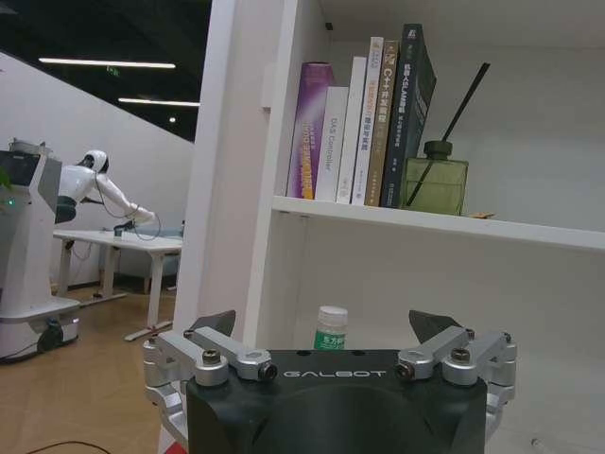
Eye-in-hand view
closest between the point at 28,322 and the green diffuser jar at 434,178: the green diffuser jar at 434,178
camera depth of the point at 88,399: 6 ft
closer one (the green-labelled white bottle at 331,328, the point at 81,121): the green-labelled white bottle at 331,328
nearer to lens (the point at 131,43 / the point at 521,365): the point at 521,365
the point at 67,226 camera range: 12 ft
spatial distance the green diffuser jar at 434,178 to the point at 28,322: 9 ft
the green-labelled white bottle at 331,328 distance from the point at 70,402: 7 ft
